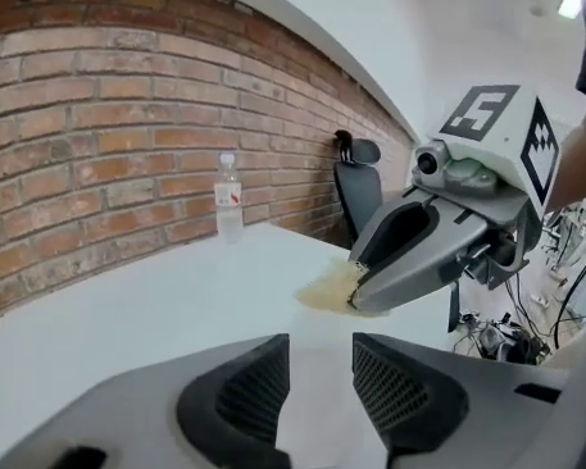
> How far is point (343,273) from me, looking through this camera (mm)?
The camera depth at point (343,273) is 124 millimetres.
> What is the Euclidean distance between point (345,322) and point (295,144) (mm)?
Measured in 3D, the distance from point (345,322) to point (295,144) is 661 millimetres.
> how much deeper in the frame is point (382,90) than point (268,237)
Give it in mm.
Depth-wise, point (382,90) exceeds point (268,237) by 294 millimetres.
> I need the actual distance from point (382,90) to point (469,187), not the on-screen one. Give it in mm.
The Euclidean distance from point (382,90) to point (469,187) measures 1151 millimetres.
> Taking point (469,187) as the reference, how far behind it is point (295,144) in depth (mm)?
From the camera, point (295,144) is more distant than point (469,187) by 622 millimetres.
